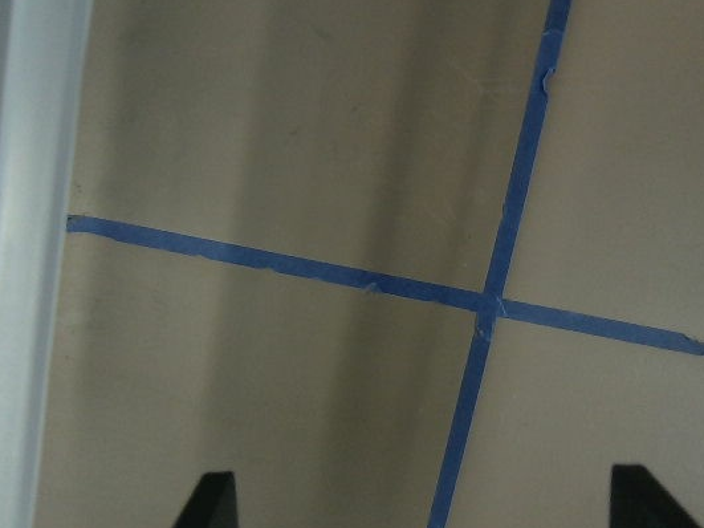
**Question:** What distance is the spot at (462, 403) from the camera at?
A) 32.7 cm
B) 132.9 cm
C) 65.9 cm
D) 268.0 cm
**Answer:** A)

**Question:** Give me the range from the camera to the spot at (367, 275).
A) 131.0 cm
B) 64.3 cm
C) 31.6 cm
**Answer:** C)

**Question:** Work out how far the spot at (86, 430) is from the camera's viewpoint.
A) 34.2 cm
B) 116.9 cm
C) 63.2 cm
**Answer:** A)

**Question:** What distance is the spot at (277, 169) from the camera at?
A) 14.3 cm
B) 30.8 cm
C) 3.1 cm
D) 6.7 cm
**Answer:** B)

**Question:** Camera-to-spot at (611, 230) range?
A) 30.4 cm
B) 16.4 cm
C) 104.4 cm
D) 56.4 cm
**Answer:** A)

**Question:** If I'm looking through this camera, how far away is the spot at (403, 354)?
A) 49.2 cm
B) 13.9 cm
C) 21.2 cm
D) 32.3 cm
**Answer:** D)

